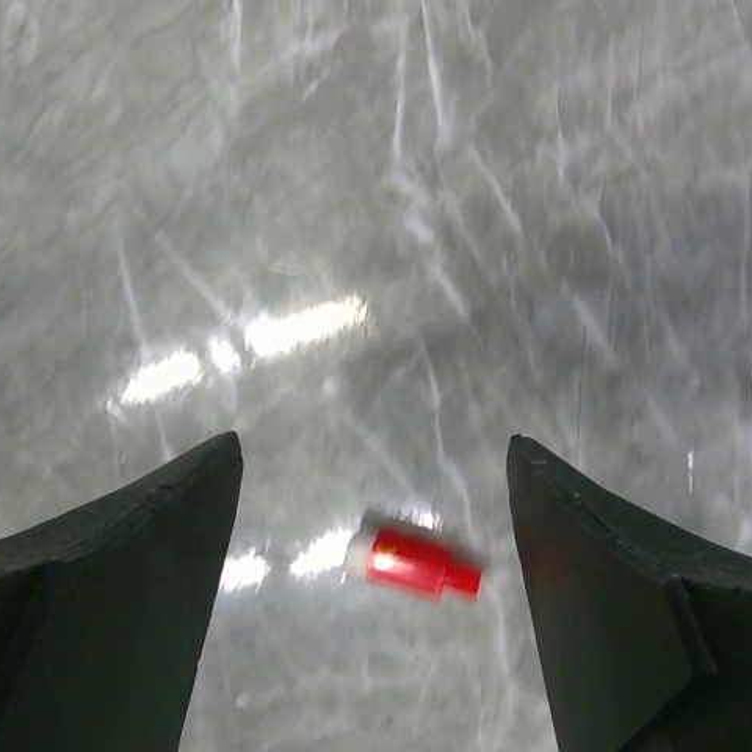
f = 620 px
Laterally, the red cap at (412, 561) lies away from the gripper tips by 1.1 cm to the right.
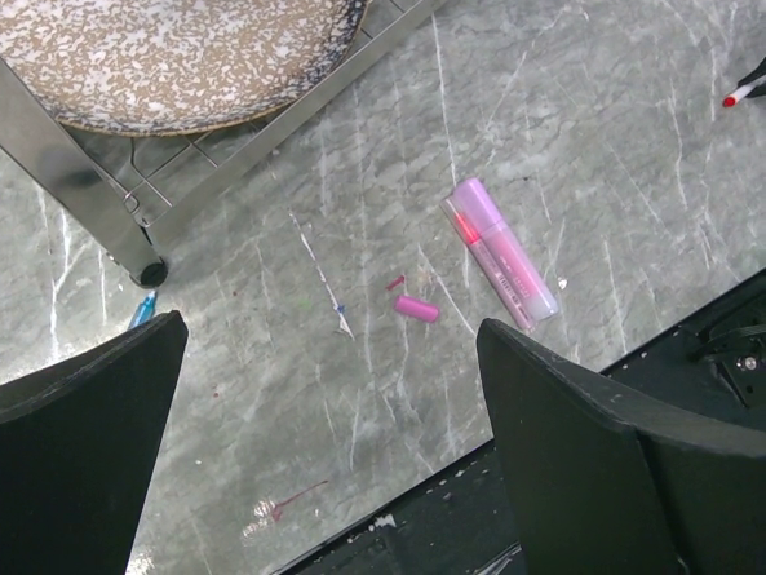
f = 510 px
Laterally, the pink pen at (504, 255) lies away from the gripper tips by 11.8 cm to the right.
